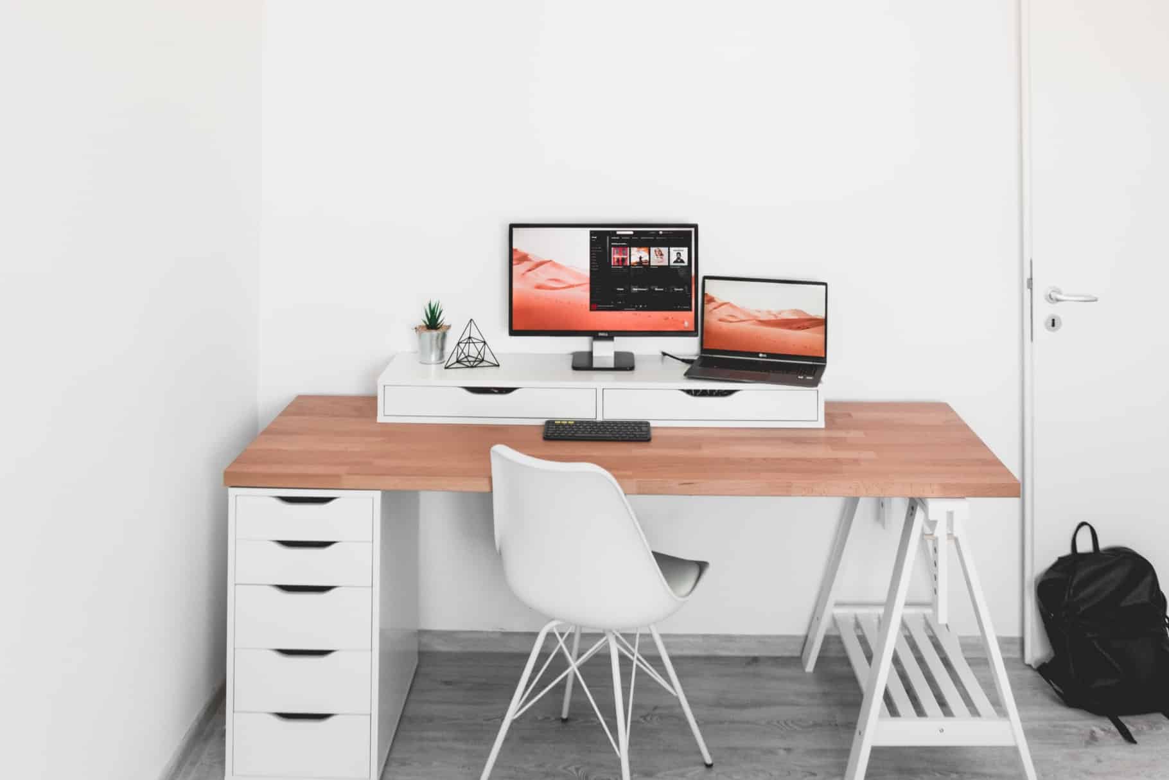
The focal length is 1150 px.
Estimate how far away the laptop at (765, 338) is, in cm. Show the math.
Edges: (699, 331), (827, 331)
Actual size ≈ 33.7 cm
Size in the image = 827 − 699 = 128 px
Distance from the camera = focal length × actual size / size in the image = 1150 × 33.7 / 128 = 302.8 cm
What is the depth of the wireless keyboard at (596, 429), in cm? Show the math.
Edges: (542, 431), (651, 431)
Actual size ≈ 26.0 cm
Size in the image = 651 − 542 = 109 px
Distance from the camera = focal length × actual size / size in the image = 1150 × 26.0 / 109 = 274.3 cm
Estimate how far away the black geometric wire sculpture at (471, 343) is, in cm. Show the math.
Edges: (444, 364), (500, 364)
Actual size ≈ 15.3 cm
Size in the image = 500 − 444 = 56 px
Distance from the camera = focal length × actual size / size in the image = 1150 × 15.3 / 56 = 314.2 cm
